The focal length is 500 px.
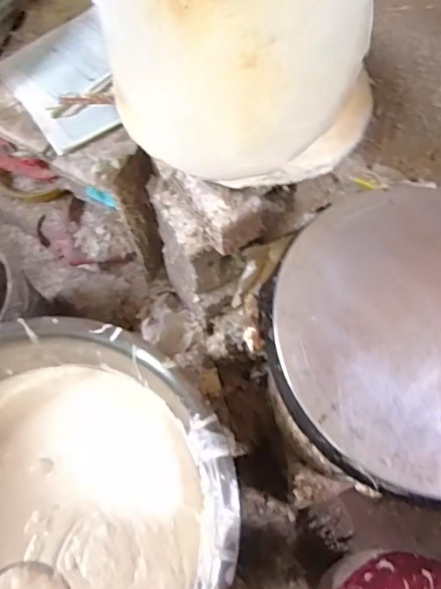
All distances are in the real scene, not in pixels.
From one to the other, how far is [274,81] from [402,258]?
1.011 ft

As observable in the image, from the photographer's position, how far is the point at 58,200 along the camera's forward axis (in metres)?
1.361

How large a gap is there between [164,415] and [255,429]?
36.9 cm

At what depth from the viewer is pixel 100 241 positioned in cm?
135.2

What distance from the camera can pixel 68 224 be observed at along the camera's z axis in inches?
53.43

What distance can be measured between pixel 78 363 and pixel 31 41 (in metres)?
0.642

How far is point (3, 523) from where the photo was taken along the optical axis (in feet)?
2.792

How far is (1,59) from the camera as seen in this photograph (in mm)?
936

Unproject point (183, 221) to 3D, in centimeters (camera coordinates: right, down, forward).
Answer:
(-6.5, -13.5, 89.9)

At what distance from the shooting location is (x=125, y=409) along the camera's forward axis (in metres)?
0.877

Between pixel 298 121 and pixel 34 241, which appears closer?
pixel 298 121

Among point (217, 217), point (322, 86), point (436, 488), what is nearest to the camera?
point (322, 86)

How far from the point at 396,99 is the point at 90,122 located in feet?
2.087

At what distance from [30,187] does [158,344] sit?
583mm

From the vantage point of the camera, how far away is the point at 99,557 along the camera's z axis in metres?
0.814

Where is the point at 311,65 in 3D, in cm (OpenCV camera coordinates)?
(8.5, -21.5, 43.5)

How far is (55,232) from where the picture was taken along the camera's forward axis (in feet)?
4.604

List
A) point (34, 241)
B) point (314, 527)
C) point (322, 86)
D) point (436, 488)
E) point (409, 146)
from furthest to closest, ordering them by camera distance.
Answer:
point (34, 241), point (314, 527), point (409, 146), point (436, 488), point (322, 86)

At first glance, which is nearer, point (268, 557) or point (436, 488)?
point (436, 488)

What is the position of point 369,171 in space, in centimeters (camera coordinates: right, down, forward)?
(37.1, -30.5, 117.4)

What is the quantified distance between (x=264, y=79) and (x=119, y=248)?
0.932 m

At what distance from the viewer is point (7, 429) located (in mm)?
881

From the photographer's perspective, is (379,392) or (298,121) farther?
(379,392)
